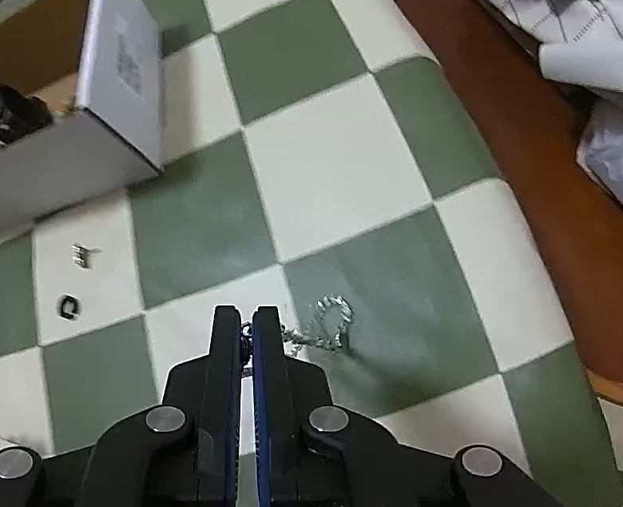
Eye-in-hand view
how far away is the point at 177,41 from the camera in this shot -> about 11.5 in
Depth estimate for the point at 331,97, please. -> about 9.7 in
Quick check: how far is the point at 116,264 from the point at 452,265? -> about 6.8 in
distance from camera to the point at 446,93? -> about 9.2 in
Please determine how far apart the point at 177,41 and the point at 331,97 are. -> about 4.8 in
Quick check: how far is the point at 587,132 from the point at 446,93? -> about 19.5 in
Need depth of the point at 587,132 from the camera. -> about 23.6 in
